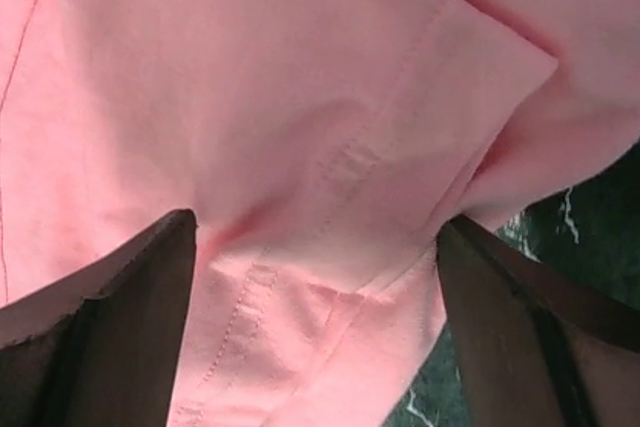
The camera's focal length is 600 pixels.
Question: Could you estimate how far the cloth located at x=332, y=13 is from the fingertips of the gripper?
Answer: Approx. 5.4 centimetres

